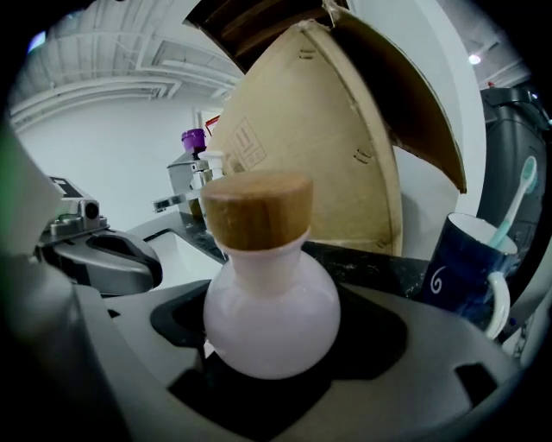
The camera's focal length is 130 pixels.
> The bottle at <269, 315> is how far from the camera? [m] Roughly is fine. Number only.
0.06
> Given pixel <280, 103> and pixel <168, 186>, return the one closer to the camera.
pixel <280, 103>
> What distance separates pixel <169, 293> from the camera? [m] Roughly is fine. Number only.
0.06
> Judging from the image, how far is the bottle at <269, 315> from pixel <169, 293>? [m] Roughly is fine. Number only.
0.06
> How far is pixel <166, 172> from me, looking through this camera? [m] Roughly is fine. Number only.
1.67
> pixel <324, 293> vs pixel <174, 122>, which is further away
pixel <174, 122>
> Camera distance of pixel <237, 255>? [m] Roughly is fine. Number only.
0.06
